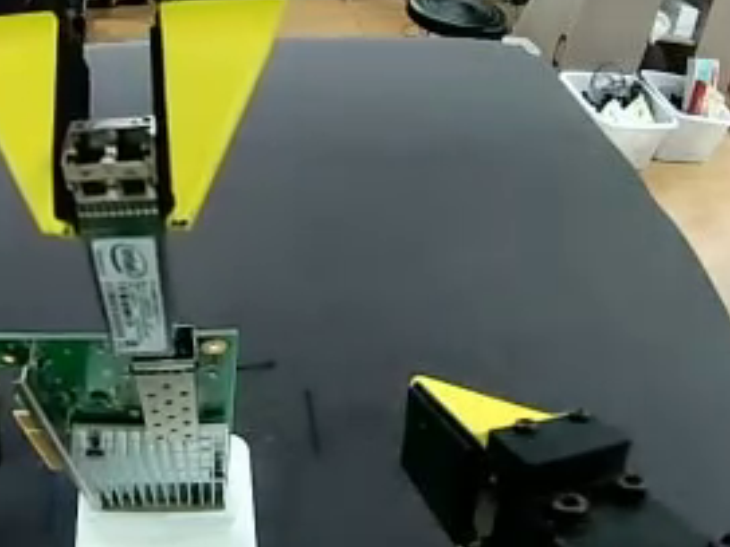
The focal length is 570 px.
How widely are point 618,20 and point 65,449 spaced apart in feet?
6.812

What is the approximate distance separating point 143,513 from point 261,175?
25.2 centimetres

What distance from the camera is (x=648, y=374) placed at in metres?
0.340

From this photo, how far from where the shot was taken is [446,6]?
5.120 feet

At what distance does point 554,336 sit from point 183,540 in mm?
244

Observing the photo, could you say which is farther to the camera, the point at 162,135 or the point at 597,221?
the point at 597,221

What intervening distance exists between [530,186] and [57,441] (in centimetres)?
38.7

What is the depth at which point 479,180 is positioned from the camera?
0.435 m

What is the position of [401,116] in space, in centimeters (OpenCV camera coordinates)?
(3.5, -13.3, 47.8)

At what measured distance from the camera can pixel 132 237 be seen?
0.337 ft

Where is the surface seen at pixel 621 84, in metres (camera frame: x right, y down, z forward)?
(0.969, -0.613, 1.825)

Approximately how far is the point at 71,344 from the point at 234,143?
311mm

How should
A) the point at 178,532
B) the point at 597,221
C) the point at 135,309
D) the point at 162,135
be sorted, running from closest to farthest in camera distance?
the point at 162,135, the point at 135,309, the point at 178,532, the point at 597,221

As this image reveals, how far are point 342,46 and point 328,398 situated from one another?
0.393m

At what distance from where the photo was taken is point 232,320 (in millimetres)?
313

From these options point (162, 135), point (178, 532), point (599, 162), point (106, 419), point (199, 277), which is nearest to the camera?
point (162, 135)

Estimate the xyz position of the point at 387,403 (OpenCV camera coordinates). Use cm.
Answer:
(1.5, 6.9, 29.9)

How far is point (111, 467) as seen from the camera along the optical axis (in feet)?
0.599

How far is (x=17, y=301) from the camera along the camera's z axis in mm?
286

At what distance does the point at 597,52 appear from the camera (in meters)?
1.802

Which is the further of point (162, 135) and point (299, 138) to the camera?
point (299, 138)

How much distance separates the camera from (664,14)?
1829mm

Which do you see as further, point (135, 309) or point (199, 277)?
point (199, 277)
